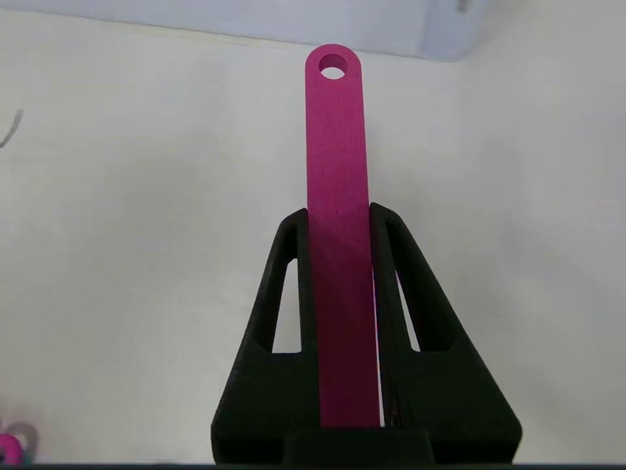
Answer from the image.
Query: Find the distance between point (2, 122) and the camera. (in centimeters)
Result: Looks like 25.2 centimeters.
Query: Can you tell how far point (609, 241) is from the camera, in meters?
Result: Maybe 0.214 meters.
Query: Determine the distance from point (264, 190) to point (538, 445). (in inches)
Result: Somewhere around 7.0 inches.
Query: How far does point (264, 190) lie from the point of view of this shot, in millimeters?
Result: Maybe 231 millimeters.
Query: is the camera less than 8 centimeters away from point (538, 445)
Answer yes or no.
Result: No.
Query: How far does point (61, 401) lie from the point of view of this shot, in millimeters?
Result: Estimated at 203 millimeters.
